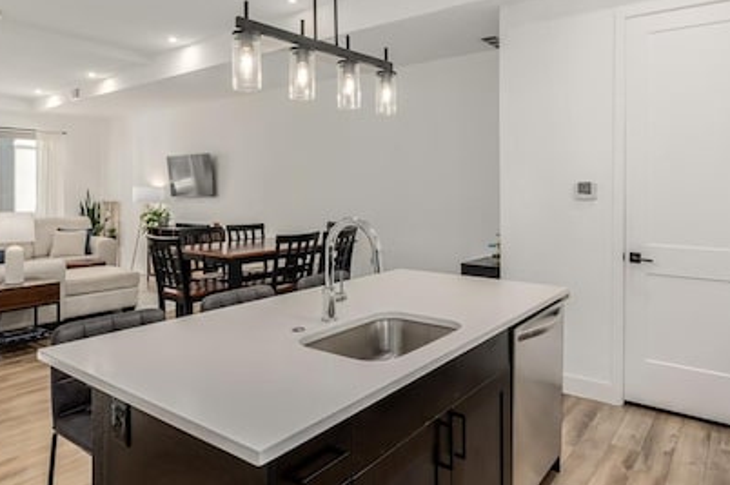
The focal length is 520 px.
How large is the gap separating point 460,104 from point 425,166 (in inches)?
27.5

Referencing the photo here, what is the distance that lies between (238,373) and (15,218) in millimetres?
5963

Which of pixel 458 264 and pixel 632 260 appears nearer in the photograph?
pixel 632 260

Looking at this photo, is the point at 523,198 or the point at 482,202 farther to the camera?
the point at 482,202

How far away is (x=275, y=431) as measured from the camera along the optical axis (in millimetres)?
1083

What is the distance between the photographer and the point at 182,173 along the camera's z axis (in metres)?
7.81

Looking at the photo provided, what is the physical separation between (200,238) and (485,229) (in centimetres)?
267

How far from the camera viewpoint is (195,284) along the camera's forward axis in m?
4.87

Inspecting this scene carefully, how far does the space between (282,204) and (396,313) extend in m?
4.77

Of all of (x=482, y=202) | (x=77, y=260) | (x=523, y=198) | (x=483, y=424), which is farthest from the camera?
(x=77, y=260)

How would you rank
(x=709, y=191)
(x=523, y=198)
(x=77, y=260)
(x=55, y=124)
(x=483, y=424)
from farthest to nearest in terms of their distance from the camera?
(x=55, y=124) → (x=77, y=260) → (x=523, y=198) → (x=709, y=191) → (x=483, y=424)

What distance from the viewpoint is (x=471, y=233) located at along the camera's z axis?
4795 millimetres

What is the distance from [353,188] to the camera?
18.9 ft

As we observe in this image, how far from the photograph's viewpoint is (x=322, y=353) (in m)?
1.57

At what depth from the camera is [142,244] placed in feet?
28.4

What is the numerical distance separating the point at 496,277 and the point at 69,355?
109 inches

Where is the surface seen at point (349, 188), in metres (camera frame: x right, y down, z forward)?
(-0.15, -0.63, 5.80)

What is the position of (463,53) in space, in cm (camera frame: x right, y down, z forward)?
(93, -177, 463)

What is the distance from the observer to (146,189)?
26.0 feet

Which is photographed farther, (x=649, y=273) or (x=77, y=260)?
(x=77, y=260)

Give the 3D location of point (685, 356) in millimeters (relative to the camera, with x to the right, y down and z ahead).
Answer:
(1850, 651, 2918)

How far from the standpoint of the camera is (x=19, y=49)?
567 centimetres

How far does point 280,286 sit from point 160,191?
4128mm
